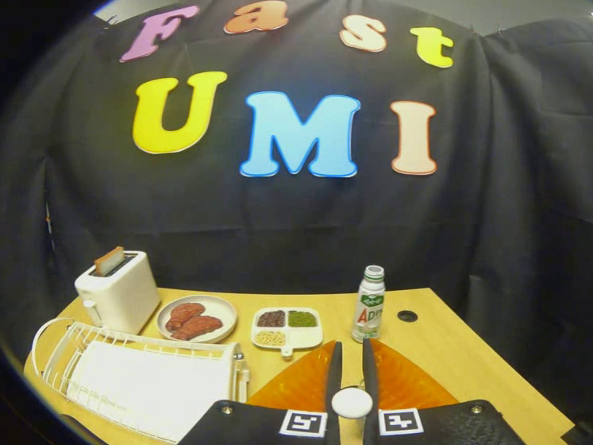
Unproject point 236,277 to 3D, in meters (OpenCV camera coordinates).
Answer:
(-0.201, 0.198, 0.814)

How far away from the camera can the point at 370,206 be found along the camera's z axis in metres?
0.81

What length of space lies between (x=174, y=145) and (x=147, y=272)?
43.2 cm

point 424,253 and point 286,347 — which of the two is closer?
point 286,347

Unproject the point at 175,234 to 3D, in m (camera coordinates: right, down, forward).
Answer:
(-0.392, 0.036, 0.768)

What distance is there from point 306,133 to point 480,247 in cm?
76.6

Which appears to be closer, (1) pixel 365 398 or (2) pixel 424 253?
(1) pixel 365 398

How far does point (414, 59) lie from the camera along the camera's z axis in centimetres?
73.3

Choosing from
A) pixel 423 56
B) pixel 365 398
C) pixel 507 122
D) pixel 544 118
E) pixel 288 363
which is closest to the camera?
pixel 365 398

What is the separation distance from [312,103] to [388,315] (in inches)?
29.34

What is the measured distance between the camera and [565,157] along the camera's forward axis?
1.437 ft

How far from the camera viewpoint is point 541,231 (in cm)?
53.6

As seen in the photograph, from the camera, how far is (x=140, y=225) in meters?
0.74

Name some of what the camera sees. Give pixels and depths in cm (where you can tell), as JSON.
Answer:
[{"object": "wooden table", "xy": [469, 357], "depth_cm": 37.3}, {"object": "orange plate", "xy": [398, 380]}, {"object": "white wire dish rack", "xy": [140, 377]}, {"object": "white toaster", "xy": [117, 290]}, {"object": "spoon", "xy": [352, 403], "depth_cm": 7.1}, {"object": "small bottle", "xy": [369, 303], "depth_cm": 45.2}]

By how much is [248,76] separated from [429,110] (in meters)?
0.64

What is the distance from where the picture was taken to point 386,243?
833 millimetres

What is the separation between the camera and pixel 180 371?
38.0 centimetres

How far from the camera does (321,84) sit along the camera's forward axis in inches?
28.92
